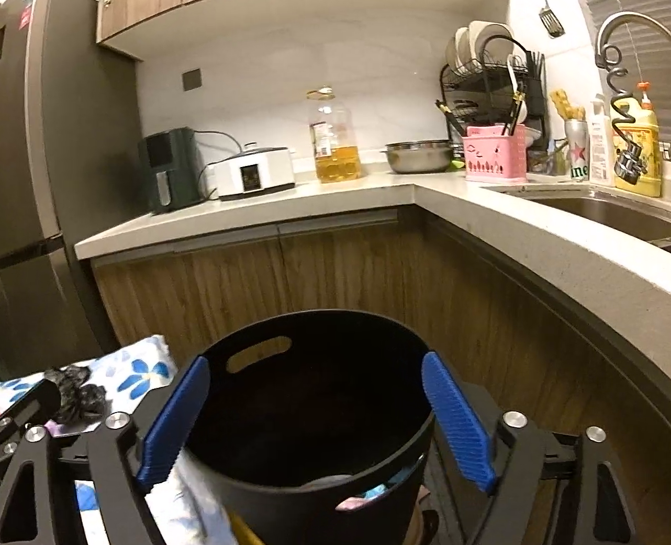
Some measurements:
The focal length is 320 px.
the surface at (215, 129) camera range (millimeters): 1157
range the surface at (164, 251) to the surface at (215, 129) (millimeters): 668
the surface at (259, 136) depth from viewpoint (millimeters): 1180
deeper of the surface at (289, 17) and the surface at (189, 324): surface at (289, 17)
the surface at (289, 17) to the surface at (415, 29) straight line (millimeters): 537
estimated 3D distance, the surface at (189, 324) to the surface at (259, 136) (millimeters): 789
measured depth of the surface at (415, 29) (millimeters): 1043
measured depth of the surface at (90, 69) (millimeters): 705
